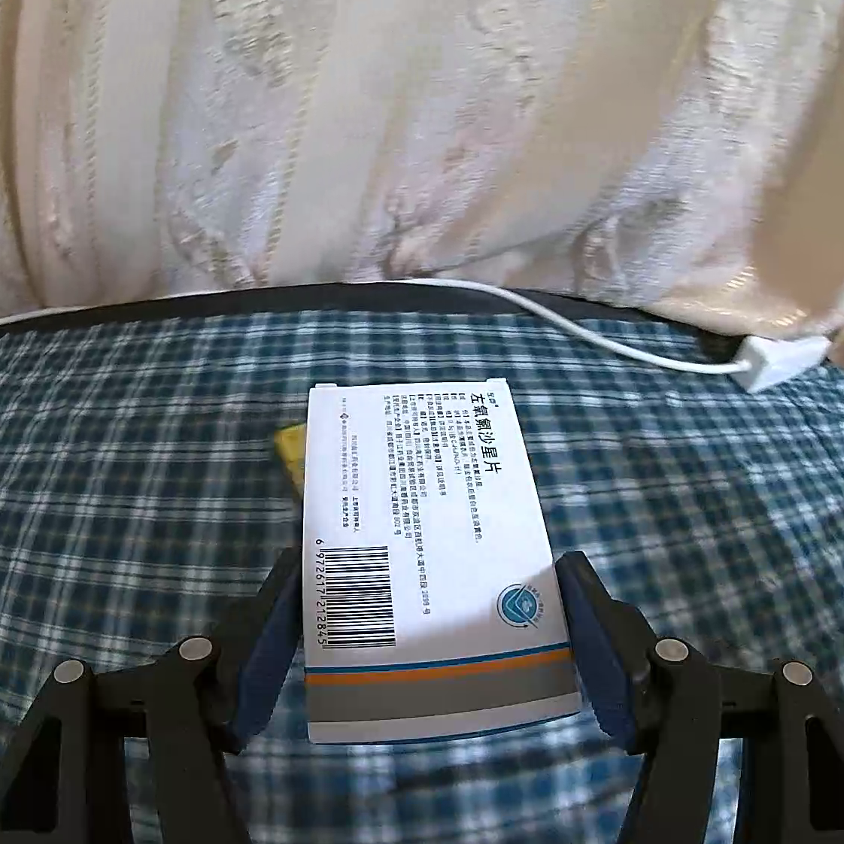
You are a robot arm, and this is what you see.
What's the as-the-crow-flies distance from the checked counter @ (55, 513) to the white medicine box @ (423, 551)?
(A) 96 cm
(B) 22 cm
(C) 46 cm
B
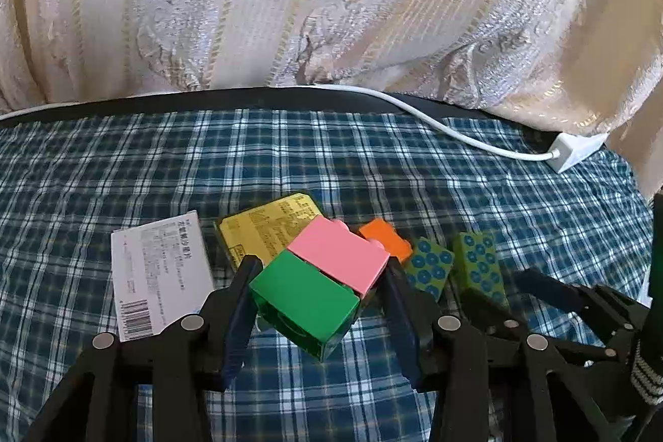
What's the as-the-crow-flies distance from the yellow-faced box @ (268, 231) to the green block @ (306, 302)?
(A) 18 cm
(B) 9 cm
B
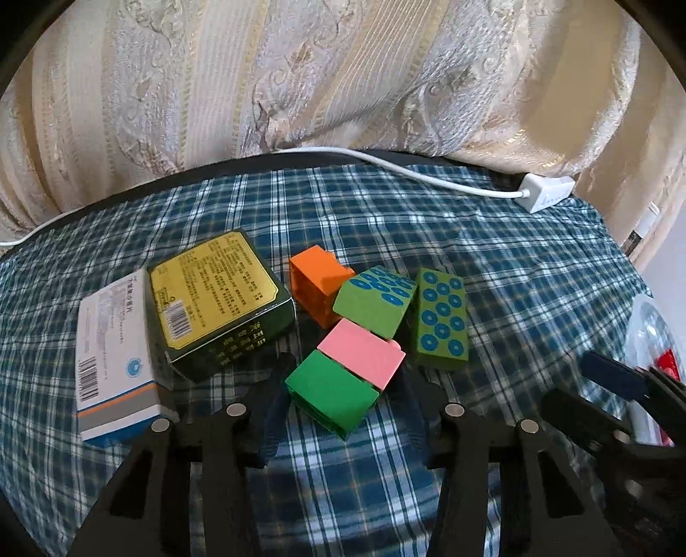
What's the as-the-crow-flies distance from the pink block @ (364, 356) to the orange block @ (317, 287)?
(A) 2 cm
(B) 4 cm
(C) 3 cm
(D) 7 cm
B
